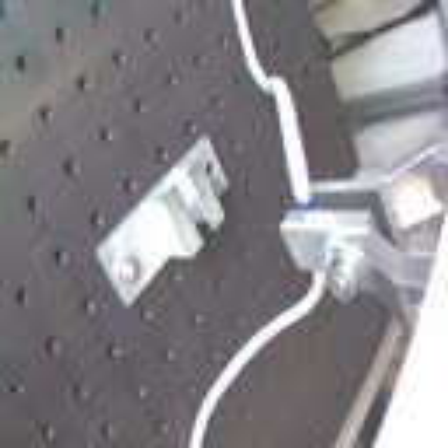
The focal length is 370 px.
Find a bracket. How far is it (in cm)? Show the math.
Pixel: (162, 225)
Opposite edges: (114, 283), (222, 169)
Size in the image = √((222 − 114)² + (283 − 169)²) = 157 px
Real size ≈ 9.2 cm
Depth = focal length × real size ÷ size in the image = 370 × 9.2 ÷ 157 = 21.7 cm
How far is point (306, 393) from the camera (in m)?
0.307
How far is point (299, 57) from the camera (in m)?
0.305
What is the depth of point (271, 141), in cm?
28.2
